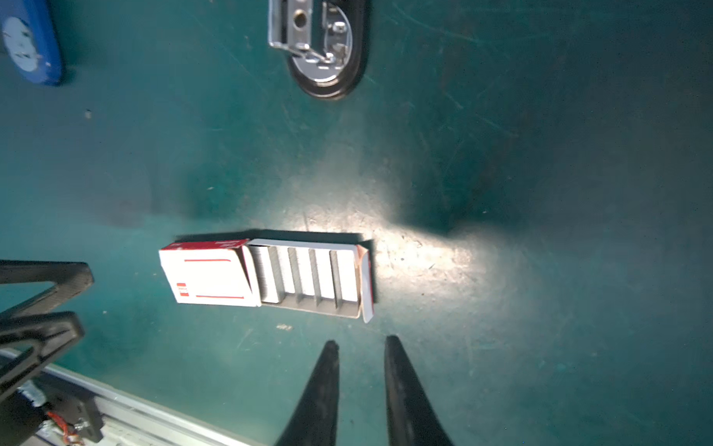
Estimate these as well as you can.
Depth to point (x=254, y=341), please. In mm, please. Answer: Approximately 199 millimeters.
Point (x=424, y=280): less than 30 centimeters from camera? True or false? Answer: True.
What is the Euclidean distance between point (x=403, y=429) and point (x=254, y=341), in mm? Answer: Approximately 164 millimeters.
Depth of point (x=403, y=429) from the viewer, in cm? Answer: Approximately 6.4 centimeters.
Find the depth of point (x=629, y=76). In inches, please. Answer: Approximately 3.5 inches.
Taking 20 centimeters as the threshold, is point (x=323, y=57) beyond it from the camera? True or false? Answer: False.
